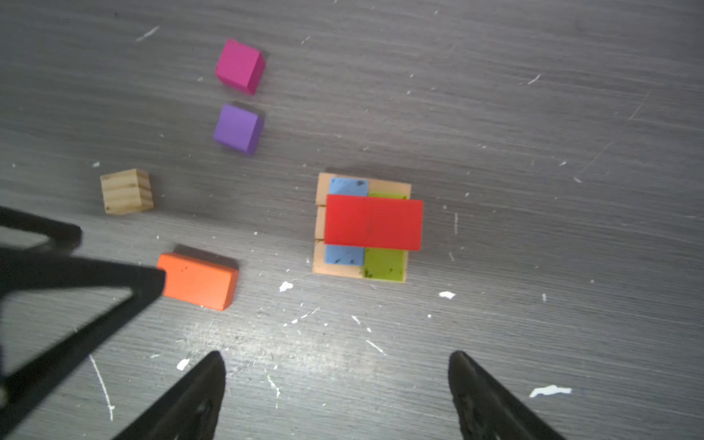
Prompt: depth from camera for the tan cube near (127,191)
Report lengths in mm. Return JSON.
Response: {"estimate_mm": 200}

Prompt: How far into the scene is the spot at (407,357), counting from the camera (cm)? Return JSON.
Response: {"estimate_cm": 20.6}

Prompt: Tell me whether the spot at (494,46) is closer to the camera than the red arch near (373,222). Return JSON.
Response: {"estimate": false}

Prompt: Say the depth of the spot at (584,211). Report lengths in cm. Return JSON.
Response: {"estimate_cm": 20.9}

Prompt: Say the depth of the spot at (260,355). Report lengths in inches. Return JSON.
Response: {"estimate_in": 8.2}

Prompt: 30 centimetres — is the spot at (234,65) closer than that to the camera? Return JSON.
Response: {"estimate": true}

